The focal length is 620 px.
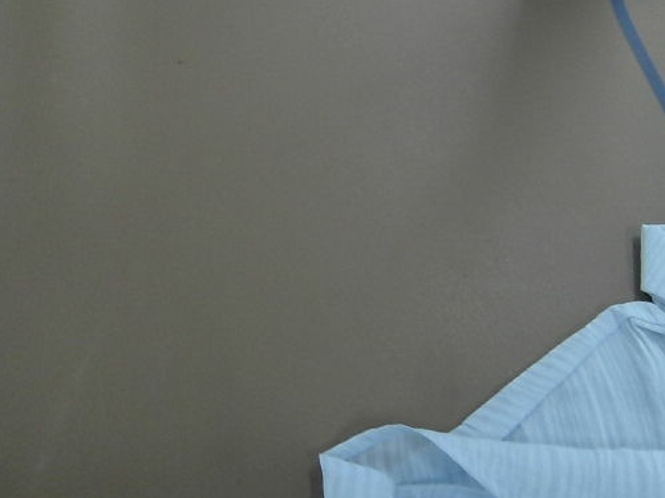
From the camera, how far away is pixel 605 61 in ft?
1.207

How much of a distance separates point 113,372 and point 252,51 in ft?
0.619

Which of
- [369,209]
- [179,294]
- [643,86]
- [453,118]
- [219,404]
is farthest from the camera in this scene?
[643,86]

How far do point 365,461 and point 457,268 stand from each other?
99 mm

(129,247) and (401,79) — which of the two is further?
(401,79)

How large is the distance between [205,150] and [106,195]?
1.99 inches

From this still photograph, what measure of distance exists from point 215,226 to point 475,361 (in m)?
0.131

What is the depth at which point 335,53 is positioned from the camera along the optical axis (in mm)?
348

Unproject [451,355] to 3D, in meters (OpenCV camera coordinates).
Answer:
(0.051, 0.046, 0.264)

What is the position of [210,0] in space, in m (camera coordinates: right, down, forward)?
(-0.070, -0.142, 0.359)

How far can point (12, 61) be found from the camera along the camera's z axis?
32.2cm

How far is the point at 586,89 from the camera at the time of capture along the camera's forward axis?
0.354 m

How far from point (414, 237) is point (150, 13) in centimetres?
19.6

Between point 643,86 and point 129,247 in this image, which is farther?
point 643,86

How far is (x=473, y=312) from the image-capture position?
27.5 cm

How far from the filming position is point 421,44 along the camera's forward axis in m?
0.359

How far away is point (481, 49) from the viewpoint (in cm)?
36.2

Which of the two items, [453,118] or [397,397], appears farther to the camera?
[453,118]

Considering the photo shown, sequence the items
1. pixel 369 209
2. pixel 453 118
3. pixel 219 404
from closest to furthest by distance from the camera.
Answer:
pixel 219 404 < pixel 369 209 < pixel 453 118

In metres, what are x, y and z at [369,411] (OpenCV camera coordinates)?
(0.015, 0.065, 0.248)

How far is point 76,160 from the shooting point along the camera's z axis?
0.295 metres

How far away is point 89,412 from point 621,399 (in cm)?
21.6

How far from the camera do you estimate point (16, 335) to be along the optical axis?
0.822ft
